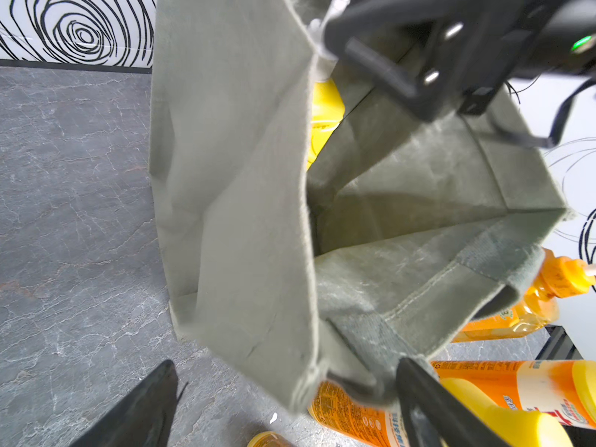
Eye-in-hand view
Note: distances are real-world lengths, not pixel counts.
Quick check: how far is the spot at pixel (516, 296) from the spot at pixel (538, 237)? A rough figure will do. 56 mm
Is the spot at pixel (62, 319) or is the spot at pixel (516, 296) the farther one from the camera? the spot at pixel (62, 319)
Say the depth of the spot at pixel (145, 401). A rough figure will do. 71 mm
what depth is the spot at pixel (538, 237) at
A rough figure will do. 162 mm
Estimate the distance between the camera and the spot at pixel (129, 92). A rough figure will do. 377 mm
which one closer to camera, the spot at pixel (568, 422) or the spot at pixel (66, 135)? the spot at pixel (568, 422)
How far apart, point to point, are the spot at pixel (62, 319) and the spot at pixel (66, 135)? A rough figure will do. 222 mm
